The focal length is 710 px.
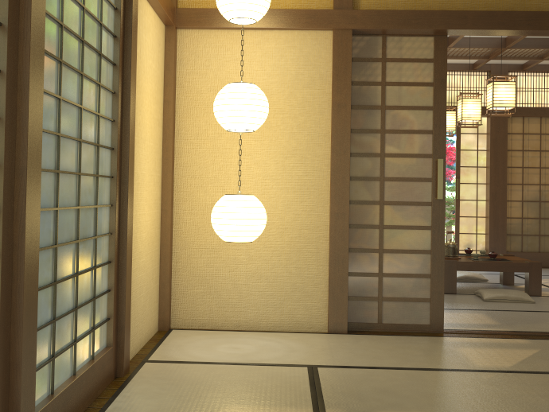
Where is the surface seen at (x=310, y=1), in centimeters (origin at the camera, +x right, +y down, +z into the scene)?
(27, -152, 520)

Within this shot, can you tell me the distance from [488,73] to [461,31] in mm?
5672

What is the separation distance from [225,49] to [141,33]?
3.39ft

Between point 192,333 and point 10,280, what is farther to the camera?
point 192,333

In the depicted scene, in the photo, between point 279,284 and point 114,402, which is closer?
point 114,402

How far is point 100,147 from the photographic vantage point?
3.49 metres

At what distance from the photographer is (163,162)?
5133mm

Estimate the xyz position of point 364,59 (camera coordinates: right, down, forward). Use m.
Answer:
(0.68, -1.11, 5.32)

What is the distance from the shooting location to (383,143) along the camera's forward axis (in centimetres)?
533

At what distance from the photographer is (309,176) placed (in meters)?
5.22

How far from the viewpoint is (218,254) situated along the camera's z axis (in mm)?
5237

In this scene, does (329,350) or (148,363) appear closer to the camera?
(148,363)

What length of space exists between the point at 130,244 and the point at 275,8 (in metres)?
2.26

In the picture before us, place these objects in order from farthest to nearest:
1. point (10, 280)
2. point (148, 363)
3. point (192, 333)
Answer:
point (192, 333) > point (148, 363) > point (10, 280)

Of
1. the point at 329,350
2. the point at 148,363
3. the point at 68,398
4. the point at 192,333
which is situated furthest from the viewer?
the point at 192,333

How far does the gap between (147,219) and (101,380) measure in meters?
1.37

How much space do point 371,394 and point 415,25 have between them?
2780mm

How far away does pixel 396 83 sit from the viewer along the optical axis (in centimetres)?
532

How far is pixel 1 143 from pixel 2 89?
0.57 ft

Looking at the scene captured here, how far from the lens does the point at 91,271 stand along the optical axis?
3387 millimetres

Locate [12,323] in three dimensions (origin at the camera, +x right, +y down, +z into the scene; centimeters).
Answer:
(-86, 39, 232)

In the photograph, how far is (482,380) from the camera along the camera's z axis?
392 cm

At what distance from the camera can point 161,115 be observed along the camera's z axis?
200 inches
